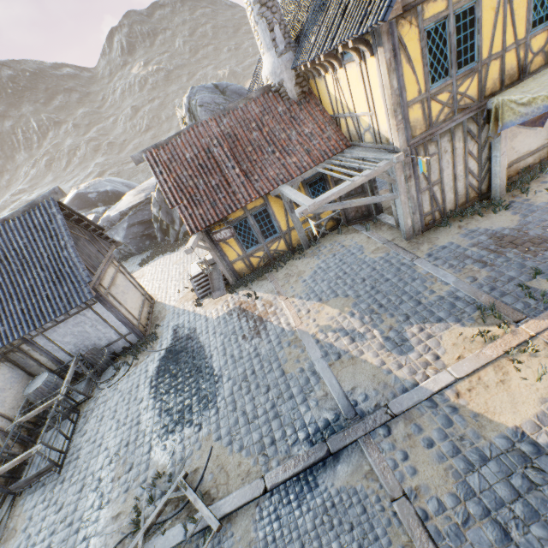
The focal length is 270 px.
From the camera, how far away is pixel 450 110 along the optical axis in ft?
24.5

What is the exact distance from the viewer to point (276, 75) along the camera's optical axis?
9.98 meters

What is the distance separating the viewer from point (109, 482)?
691 centimetres

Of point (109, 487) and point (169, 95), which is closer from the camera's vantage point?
point (109, 487)

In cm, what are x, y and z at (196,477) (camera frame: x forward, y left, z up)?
(609, 172, -452)

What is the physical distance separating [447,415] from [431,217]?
6307 millimetres

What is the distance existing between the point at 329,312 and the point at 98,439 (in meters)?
7.89

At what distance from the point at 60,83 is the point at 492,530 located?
11350cm

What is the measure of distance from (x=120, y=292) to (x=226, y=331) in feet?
16.7

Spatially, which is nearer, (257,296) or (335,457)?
(335,457)

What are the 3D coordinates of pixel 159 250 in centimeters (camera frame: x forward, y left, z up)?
(1930, 805, 166)

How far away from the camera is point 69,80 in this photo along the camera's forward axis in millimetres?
79625

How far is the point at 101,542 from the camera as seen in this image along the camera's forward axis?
5.87 metres

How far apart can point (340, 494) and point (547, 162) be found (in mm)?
11715

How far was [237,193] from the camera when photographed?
991 cm

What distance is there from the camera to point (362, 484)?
4805mm

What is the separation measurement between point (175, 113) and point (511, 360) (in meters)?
71.5

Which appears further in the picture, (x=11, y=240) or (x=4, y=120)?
(x=4, y=120)

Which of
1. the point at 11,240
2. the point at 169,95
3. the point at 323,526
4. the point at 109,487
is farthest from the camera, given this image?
the point at 169,95

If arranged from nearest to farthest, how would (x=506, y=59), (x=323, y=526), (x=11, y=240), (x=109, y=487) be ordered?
(x=323, y=526), (x=109, y=487), (x=506, y=59), (x=11, y=240)

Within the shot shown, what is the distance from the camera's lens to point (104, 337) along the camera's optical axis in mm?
10750

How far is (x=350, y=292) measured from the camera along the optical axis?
27.8 ft

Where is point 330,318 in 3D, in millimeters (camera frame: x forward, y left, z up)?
(8008, -1639, -1314)
